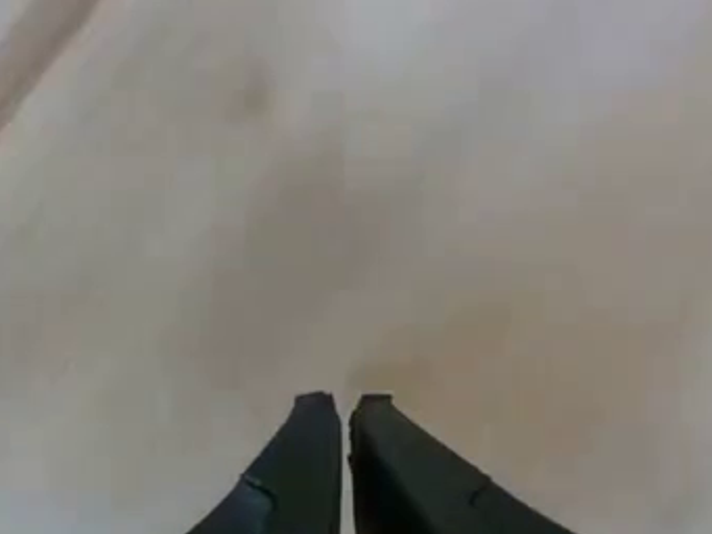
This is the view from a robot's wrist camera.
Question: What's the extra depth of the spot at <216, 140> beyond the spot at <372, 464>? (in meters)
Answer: 0.051

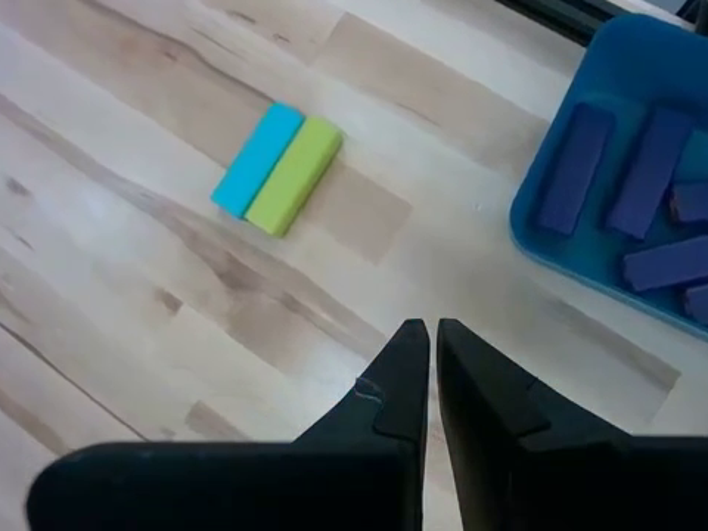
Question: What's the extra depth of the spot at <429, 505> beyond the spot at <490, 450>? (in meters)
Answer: 0.210

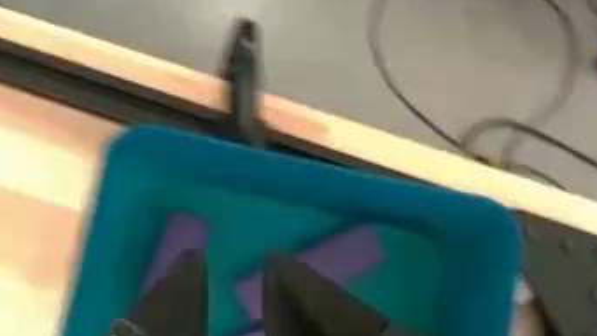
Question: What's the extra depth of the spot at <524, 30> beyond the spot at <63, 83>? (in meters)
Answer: 1.112

